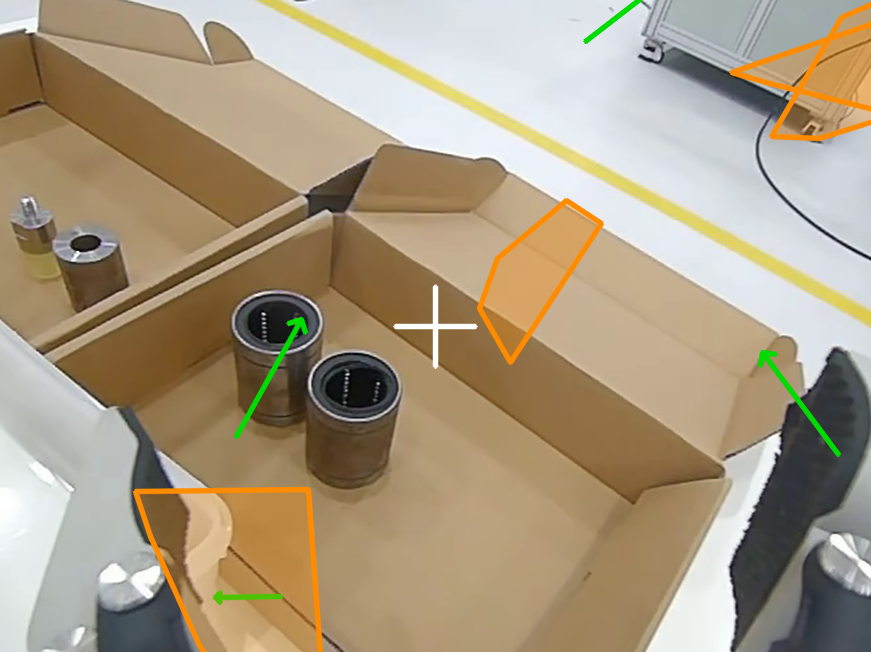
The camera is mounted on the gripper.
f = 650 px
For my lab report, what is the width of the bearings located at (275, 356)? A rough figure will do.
5 centimetres.

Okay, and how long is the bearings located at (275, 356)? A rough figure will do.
9 centimetres.

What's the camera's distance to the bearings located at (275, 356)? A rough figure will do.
37 centimetres.

